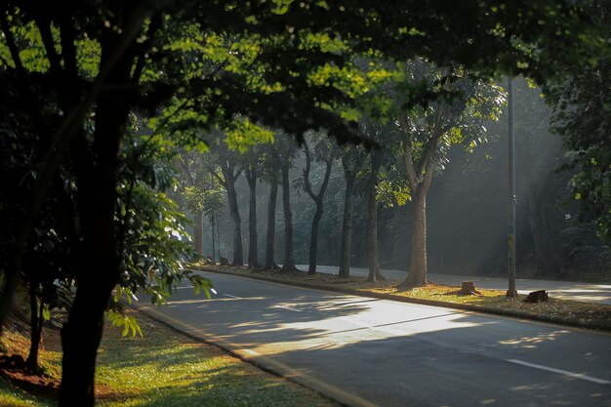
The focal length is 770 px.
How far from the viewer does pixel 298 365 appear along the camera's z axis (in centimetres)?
1109

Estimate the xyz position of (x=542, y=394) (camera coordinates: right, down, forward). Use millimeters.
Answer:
(2724, 2202, 8875)

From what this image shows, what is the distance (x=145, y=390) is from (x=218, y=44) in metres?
4.33

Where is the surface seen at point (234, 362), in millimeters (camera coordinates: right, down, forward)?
(-1038, 2334, 11312)

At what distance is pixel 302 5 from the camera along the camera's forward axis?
6.35m

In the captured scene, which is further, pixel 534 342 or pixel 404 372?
pixel 534 342

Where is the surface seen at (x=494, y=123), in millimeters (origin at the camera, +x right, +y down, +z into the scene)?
(9897, -4194, 40406)

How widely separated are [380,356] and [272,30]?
26.6ft

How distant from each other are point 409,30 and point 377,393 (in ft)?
15.9

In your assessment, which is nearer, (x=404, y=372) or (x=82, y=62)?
(x=82, y=62)

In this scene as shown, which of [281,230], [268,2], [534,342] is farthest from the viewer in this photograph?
[281,230]

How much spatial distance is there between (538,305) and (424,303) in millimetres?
3793

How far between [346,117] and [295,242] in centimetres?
5786

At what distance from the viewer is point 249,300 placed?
22.6m

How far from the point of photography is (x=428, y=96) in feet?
18.0

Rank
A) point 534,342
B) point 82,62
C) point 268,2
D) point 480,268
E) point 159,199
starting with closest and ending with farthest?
point 268,2 → point 82,62 → point 159,199 → point 534,342 → point 480,268

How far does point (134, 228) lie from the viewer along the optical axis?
901cm

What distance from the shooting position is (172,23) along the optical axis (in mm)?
6512

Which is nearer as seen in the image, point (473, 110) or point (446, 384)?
point (446, 384)

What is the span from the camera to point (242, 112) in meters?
5.64

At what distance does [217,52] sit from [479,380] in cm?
547

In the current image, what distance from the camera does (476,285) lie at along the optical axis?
2966 centimetres

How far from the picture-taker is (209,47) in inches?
278
